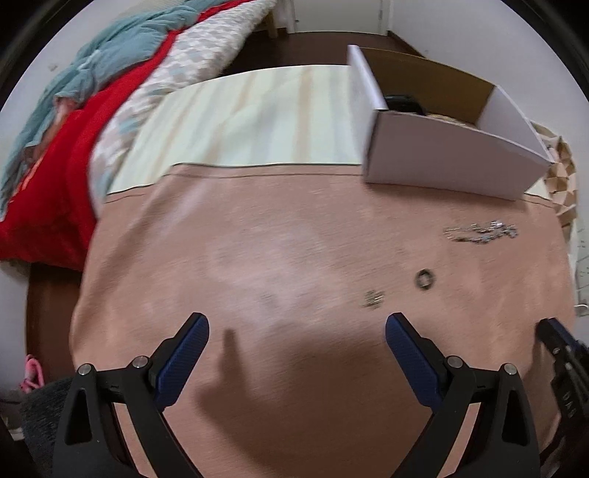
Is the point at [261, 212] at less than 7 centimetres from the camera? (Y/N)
N
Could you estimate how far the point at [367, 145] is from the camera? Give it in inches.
5.1 inches
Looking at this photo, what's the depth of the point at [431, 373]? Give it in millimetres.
61 millimetres
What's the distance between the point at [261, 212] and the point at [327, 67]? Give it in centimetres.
24.7 centimetres
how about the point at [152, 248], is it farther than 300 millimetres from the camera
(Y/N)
N
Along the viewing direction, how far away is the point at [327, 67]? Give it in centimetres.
23.5 centimetres
